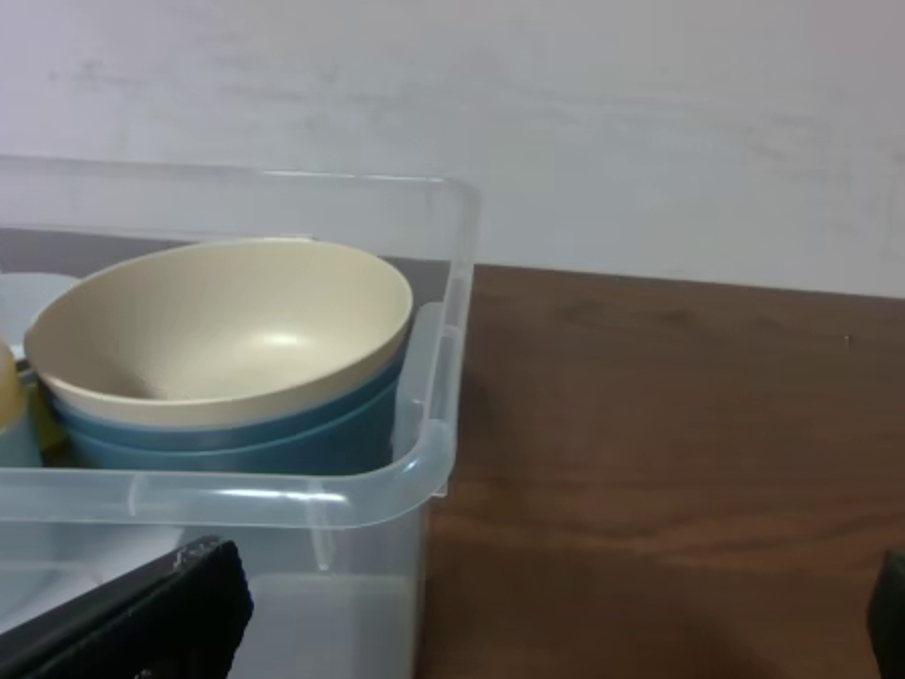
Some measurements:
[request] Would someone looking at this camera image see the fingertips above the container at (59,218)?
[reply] No.
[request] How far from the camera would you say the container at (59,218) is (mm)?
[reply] 373 mm.
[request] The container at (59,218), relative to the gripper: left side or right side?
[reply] Left.
